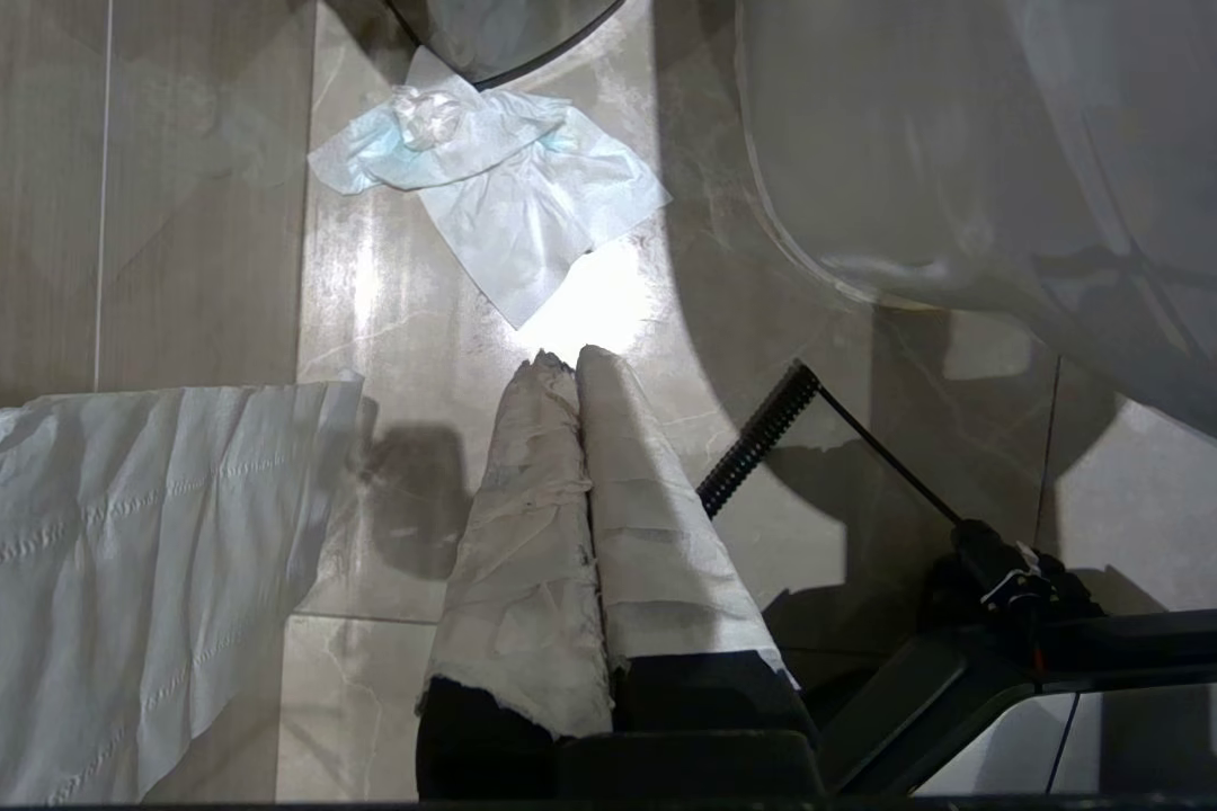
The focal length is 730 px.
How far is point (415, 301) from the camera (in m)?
0.585
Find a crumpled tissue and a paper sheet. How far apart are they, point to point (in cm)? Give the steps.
Crumpled tissue: at (490, 180), depth ≈ 57.2 cm
Paper sheet: at (5, 563), depth ≈ 11.2 cm
Offset in the image plane ≈ 21.5 cm
Depth offset = 57.2 − 11.2 = 46.0 cm
Distance = √(offset in the image plane² + depth offset²) = √(21.5² + 46.0²) = 50.8 cm
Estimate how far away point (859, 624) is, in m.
0.599
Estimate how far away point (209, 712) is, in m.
0.213
